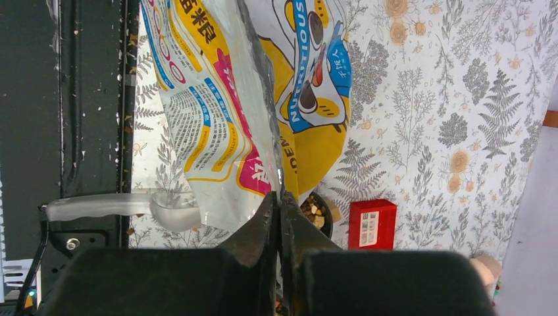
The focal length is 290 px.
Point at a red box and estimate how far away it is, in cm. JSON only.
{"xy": [372, 215], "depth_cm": 43.7}
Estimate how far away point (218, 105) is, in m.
0.186
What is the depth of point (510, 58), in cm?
48.5
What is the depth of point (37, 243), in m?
0.341
